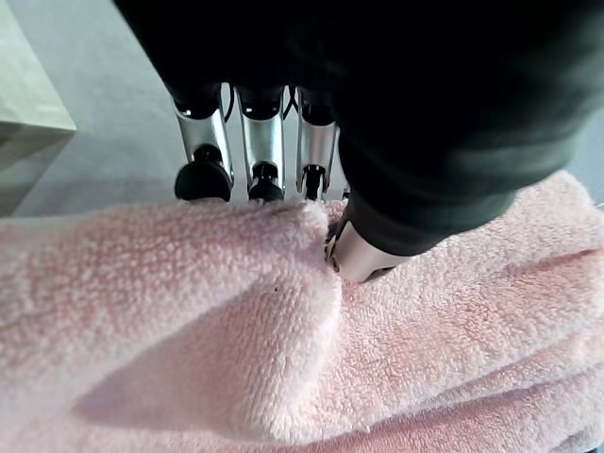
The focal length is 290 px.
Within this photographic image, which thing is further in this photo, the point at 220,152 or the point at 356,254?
the point at 220,152

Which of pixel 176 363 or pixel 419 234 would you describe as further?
pixel 176 363

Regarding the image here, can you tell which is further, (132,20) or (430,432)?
(430,432)

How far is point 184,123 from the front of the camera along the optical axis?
0.413 ft

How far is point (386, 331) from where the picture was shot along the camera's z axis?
11.0 centimetres

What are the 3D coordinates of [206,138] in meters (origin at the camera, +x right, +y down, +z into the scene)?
(-0.044, -0.046, 0.130)

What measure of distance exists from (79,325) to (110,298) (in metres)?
0.01

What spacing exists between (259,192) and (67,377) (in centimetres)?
10.8

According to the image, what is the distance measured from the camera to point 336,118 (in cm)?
6.3

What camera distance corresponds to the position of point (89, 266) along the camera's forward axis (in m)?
0.12

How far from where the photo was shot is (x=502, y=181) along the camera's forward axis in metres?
0.06

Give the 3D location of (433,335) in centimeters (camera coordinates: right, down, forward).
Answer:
(4.7, 3.4, 10.9)

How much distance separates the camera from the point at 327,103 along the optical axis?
0.12 meters

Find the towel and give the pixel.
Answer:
[282,359]

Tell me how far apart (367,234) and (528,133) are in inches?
1.85

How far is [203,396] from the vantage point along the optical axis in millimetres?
119

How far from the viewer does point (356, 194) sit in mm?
76

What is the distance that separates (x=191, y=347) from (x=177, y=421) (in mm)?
38
